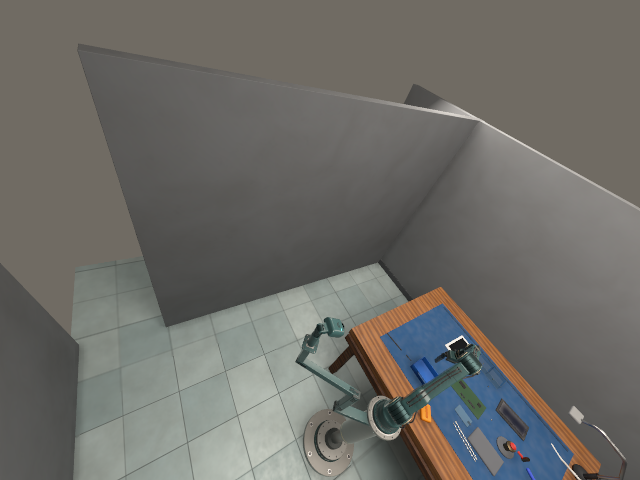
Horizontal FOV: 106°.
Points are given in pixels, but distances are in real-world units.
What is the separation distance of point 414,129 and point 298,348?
6.630 feet

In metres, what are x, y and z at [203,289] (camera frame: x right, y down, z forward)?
(-0.902, 0.383, 1.890)

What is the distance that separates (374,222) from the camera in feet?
7.996

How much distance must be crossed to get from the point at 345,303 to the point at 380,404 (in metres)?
1.522

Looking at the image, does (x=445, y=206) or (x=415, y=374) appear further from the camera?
(x=445, y=206)

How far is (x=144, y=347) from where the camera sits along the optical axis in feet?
6.165

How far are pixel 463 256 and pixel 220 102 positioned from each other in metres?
2.336

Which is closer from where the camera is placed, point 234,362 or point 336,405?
point 336,405

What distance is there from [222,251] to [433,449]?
66.64 inches

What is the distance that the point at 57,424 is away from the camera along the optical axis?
4.312ft

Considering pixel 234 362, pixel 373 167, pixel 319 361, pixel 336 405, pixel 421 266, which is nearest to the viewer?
pixel 336 405

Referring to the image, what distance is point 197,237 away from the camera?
4.884ft

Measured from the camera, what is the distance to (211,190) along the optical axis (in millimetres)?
1302

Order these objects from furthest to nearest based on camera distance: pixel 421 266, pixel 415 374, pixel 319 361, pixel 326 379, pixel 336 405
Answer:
1. pixel 421 266
2. pixel 319 361
3. pixel 415 374
4. pixel 336 405
5. pixel 326 379

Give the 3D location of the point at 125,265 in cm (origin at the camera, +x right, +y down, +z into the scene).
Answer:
(-181.7, 23.8, 228.1)

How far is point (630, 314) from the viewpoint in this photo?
5.007 feet

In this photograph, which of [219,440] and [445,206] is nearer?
[219,440]

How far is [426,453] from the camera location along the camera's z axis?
1.285 meters

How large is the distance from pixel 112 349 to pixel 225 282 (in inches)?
36.41

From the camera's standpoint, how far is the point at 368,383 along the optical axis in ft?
7.130

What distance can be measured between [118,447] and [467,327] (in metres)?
2.529

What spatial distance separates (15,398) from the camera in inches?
41.38

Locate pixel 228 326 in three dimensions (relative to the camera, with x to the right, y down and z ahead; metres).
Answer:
(-0.812, 0.768, 2.167)
